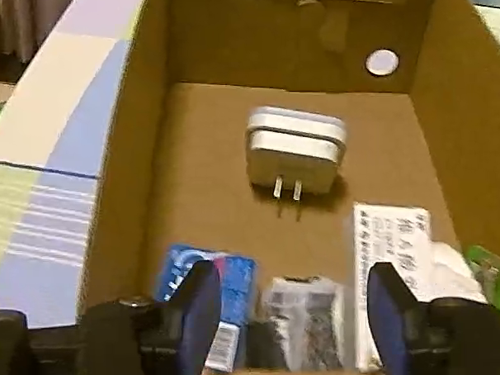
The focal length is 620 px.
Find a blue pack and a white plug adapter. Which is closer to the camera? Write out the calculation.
Blue pack: pixel (238, 286), depth ≈ 31.7 cm
White plug adapter: pixel (292, 156), depth ≈ 38.0 cm
Depths: 31.7 < 38.0
Closer to the camera: blue pack
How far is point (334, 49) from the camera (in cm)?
48.8
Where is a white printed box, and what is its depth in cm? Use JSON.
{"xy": [391, 241], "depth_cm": 29.9}
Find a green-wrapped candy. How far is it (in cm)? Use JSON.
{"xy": [490, 274], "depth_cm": 31.6}
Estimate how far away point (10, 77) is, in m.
1.64
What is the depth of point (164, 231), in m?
0.38
